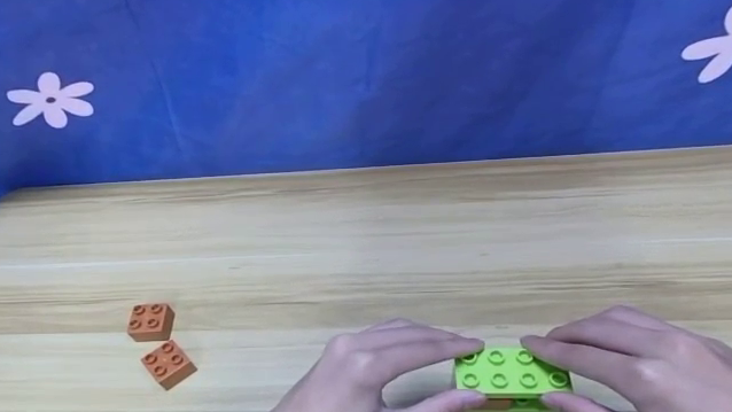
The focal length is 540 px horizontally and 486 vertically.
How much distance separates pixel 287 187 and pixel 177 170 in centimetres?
12.7

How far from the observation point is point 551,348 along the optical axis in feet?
0.985

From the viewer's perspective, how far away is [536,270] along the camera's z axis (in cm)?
48.3

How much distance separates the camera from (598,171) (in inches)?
22.51

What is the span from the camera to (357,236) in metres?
0.524

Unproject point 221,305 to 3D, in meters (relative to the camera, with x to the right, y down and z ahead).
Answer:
(-0.131, 0.099, 0.477)

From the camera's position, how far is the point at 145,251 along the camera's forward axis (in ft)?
1.724

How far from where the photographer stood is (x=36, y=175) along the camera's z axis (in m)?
0.595

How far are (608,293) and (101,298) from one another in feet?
1.488

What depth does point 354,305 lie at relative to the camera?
0.468 metres

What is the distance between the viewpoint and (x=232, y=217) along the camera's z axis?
551 mm

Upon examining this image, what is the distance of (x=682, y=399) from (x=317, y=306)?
29.9 cm

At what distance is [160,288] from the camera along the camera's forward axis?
49.2 cm

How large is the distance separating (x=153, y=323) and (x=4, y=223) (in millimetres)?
263

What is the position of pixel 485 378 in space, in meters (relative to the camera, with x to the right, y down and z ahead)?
(0.069, 0.110, 0.306)

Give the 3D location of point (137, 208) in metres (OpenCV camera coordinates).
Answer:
(-0.242, 0.002, 0.565)

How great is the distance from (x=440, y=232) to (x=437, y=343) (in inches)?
9.09
